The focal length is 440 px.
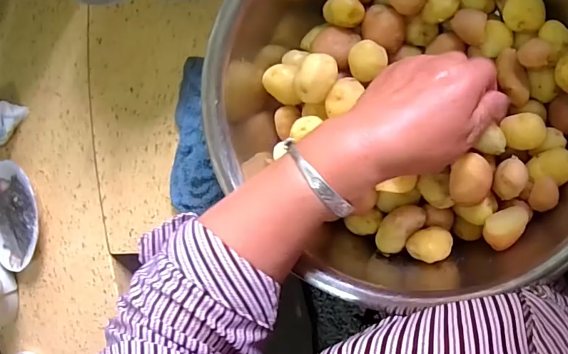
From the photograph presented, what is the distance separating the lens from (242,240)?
0.842 feet

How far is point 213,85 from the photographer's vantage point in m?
0.355

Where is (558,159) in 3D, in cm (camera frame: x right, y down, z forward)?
(21.9, -2.2, 30.7)

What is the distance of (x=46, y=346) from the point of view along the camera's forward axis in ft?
2.063

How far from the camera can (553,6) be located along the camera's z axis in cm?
30.3

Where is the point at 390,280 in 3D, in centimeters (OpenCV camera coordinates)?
(9.2, 9.0, 36.7)

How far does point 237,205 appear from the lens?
27.1cm

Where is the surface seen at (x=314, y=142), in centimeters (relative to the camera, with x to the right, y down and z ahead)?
(1.8, -2.1, 26.8)

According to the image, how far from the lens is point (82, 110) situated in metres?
0.565

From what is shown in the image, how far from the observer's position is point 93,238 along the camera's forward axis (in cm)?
56.1

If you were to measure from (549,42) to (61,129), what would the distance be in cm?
60.7

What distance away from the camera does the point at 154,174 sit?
0.519 metres

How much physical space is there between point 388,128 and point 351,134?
0.023 m

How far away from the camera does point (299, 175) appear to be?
26.2 centimetres
